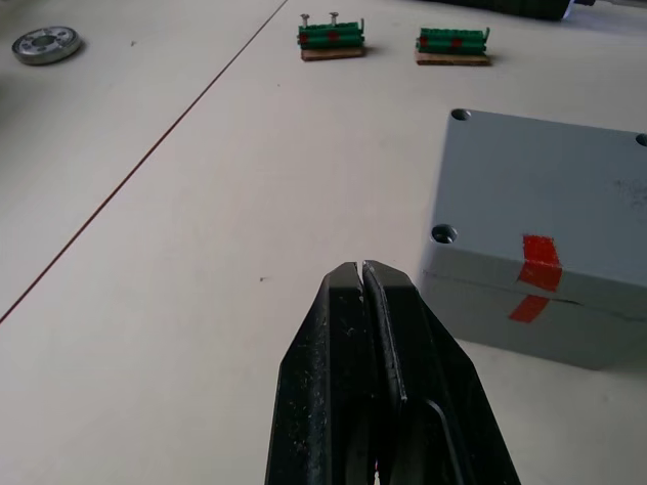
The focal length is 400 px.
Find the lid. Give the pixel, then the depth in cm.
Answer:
(553, 197), 13.2 cm

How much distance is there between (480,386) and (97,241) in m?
0.195

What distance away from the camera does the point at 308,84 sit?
0.271 m

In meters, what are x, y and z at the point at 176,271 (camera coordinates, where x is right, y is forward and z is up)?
(-0.068, 0.187, -0.014)

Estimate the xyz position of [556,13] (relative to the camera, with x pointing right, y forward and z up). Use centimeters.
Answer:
(17.6, 29.9, 17.3)

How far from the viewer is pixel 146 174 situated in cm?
22.6

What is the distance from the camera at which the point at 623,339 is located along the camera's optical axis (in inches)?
5.17

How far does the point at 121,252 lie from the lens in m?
0.194

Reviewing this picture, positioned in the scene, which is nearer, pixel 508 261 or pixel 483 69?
pixel 508 261

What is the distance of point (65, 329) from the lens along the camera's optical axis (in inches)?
6.72

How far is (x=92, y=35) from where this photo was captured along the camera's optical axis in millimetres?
327

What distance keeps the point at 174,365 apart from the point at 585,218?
15.7cm

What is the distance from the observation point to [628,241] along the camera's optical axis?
0.392 feet

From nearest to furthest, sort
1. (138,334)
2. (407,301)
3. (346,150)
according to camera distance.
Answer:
(407,301) < (138,334) < (346,150)

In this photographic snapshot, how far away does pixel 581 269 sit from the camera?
11.4 cm

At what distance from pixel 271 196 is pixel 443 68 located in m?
0.161

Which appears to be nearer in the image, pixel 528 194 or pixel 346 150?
pixel 528 194

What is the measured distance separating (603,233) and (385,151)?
128 mm
